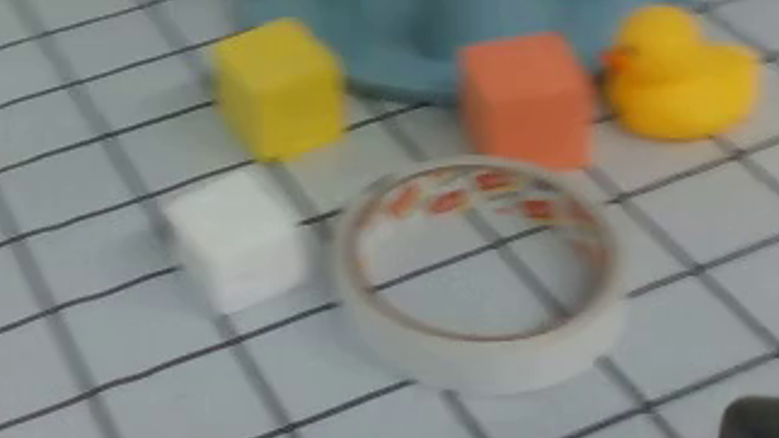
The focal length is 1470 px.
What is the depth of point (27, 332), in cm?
43.5
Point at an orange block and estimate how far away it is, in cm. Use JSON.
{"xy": [523, 83], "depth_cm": 46.2}
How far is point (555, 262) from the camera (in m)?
0.44
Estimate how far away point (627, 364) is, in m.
0.41
